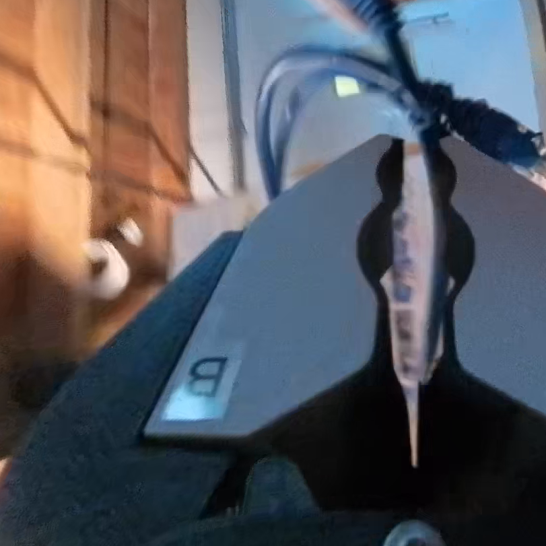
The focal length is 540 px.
In the depth comparison of the surface at (80,50) and the surface at (11,472), the closer one is the surface at (11,472).
The range from the camera to the surface at (316,347) is 8cm.
Looking through the camera, the surface at (217,257) is about 10cm away.
Of the surface at (333,411) and the surface at (415,361), the more remote from the camera is the surface at (415,361).
Going straight from the surface at (11,472) to the surface at (333,411) covers 4cm.
Along the camera's viewing axis, the surface at (53,447) is 8cm out.
The direct distance between the surface at (217,257) and the surface at (80,50) works out to 413cm.
